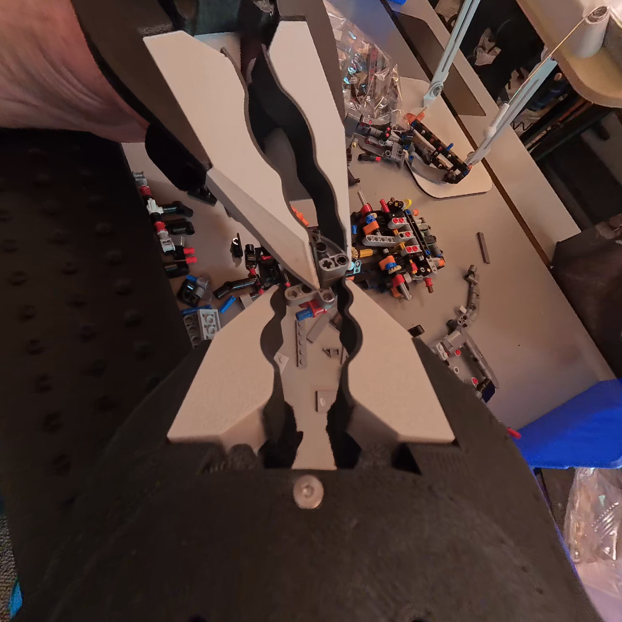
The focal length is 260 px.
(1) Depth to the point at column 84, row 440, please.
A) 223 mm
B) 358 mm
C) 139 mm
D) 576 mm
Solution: C) 139 mm
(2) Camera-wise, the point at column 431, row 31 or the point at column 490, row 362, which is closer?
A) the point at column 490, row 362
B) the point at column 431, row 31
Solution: A) the point at column 490, row 362
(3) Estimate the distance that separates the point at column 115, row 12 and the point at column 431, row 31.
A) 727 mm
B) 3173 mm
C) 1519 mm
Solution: A) 727 mm
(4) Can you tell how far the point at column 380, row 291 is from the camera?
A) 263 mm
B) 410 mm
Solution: A) 263 mm
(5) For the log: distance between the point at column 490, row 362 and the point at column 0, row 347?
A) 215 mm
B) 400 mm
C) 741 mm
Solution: B) 400 mm
